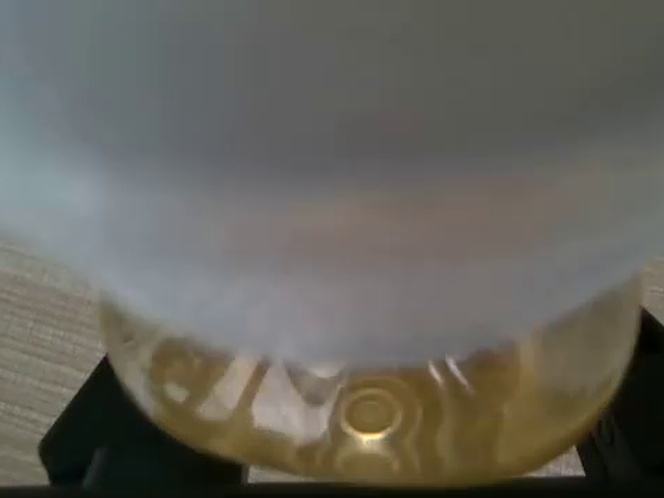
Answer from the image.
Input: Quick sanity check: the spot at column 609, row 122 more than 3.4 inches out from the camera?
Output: yes
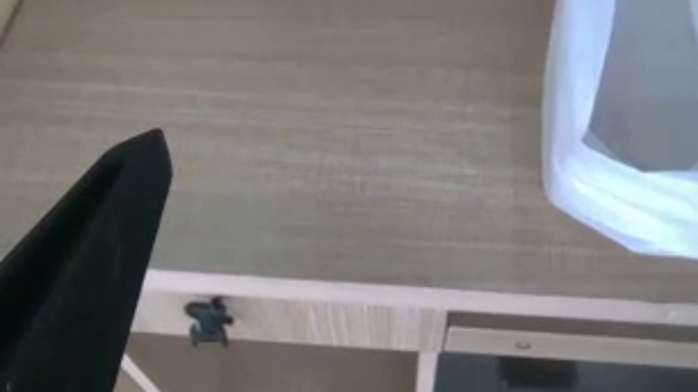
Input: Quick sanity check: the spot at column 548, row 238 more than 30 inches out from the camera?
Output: no
